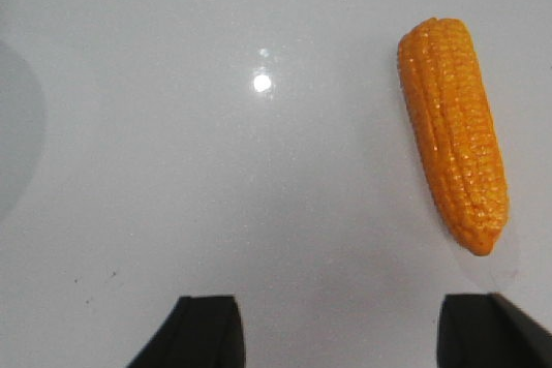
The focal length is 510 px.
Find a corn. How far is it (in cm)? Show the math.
Position in the image: (439, 69)
Edge pixels: (426, 21), (485, 254)
Span in the image = sqrt((485 - 426)**2 + (254 - 21)**2) = 240 px
Actual span ~ 13.5 cm
Depth = focal length * actual span / span in the image = 510 * 13.5 / 240 = 28.7 cm
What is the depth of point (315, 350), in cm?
28.1
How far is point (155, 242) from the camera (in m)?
0.308
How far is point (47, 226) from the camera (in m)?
0.317
